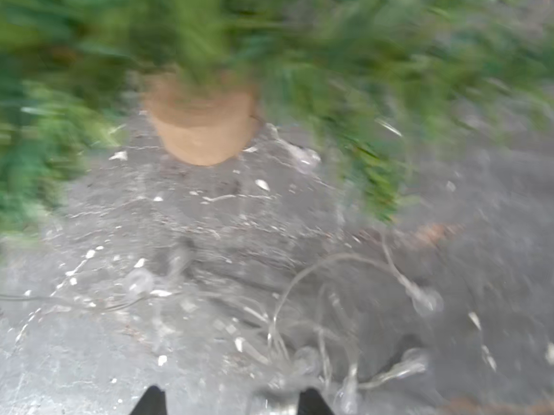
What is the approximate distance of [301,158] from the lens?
245 mm

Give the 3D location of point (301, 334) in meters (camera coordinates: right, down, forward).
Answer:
(0.014, 0.077, 0.209)

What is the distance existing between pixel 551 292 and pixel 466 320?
0.060 meters

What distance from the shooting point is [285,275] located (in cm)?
21.9

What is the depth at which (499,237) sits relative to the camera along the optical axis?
0.242 m

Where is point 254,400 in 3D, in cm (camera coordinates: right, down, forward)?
(-1.5, 11.2, 19.5)

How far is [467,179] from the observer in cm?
25.2

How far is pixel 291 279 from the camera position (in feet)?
0.718

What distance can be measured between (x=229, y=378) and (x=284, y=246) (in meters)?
0.087

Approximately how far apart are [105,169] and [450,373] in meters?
0.267

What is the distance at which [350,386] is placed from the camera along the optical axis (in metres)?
0.203

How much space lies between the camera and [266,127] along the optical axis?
25.1cm

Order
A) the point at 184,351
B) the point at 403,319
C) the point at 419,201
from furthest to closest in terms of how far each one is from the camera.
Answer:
the point at 419,201, the point at 403,319, the point at 184,351

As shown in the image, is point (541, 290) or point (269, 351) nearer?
point (269, 351)

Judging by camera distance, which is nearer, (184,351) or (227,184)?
(184,351)

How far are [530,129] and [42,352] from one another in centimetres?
37.8

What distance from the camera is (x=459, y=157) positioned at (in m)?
0.257

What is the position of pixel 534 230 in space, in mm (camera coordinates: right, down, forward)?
(174, 16, 246)

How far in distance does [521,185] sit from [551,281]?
0.063 meters

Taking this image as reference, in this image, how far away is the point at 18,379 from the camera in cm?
18.3

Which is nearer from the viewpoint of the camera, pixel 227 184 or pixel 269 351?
pixel 269 351

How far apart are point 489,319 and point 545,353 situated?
3.5cm

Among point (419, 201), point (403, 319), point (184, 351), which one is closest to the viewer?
point (184, 351)
